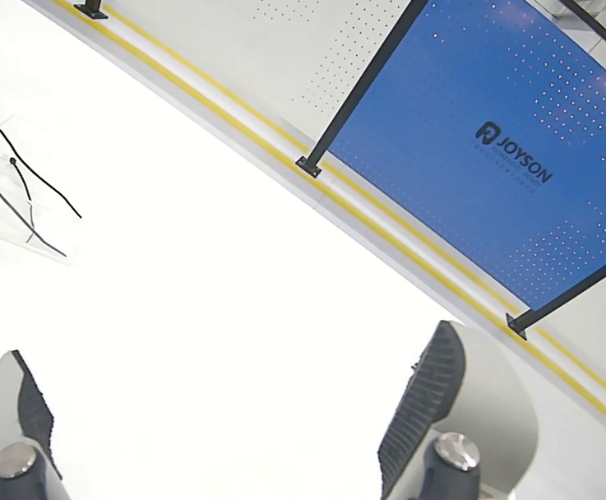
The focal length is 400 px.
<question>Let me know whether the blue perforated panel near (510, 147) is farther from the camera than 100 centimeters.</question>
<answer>yes</answer>
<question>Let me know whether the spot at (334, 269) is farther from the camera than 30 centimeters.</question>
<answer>yes</answer>
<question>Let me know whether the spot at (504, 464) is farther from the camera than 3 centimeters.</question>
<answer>yes</answer>
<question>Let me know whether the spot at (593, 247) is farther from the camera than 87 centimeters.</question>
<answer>yes</answer>
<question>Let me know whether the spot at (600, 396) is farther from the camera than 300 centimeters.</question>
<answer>no</answer>
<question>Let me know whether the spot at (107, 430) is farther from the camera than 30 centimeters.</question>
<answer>no</answer>
